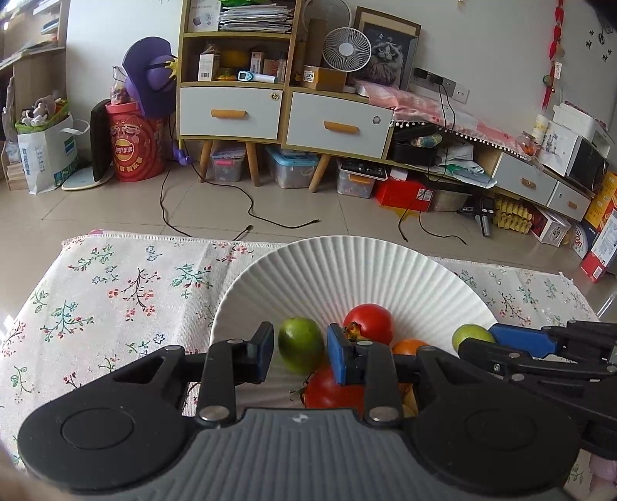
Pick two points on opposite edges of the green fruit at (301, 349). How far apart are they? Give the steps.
Physical size: about 3.6 cm
Endpoints: (297, 316), (305, 376)
Apparent size = sqrt((305 - 297)^2 + (376 - 316)^2) = 61 px
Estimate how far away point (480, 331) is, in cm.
16.0
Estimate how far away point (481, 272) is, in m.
0.30
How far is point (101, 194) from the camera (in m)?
0.92
